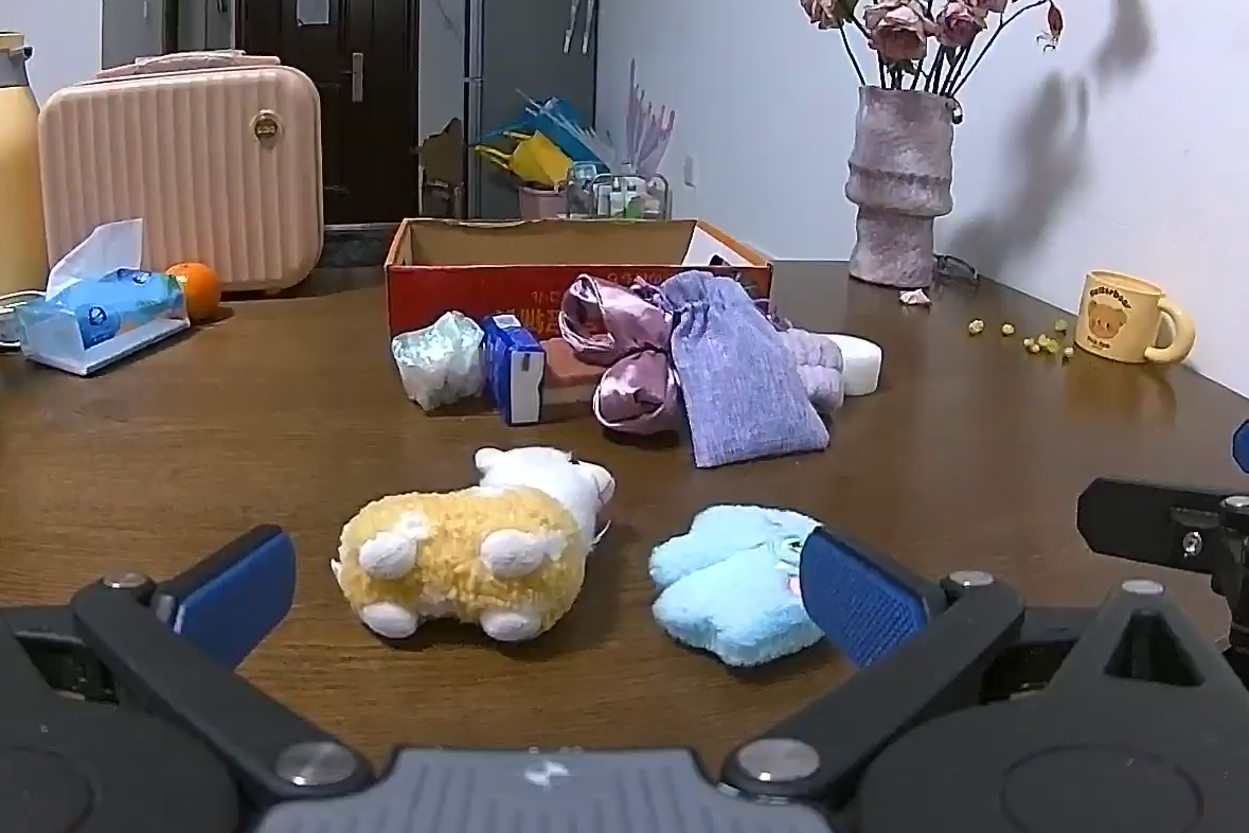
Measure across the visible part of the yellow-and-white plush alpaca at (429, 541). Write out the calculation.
Actual span ≈ 10.1 cm
Edge pixels: (341, 540), (593, 545)
Apparent span = √((593 - 341)² + (545 - 540)²) = 252 px
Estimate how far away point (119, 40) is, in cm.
259.4
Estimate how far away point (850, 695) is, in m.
0.07
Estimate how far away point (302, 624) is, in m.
0.31
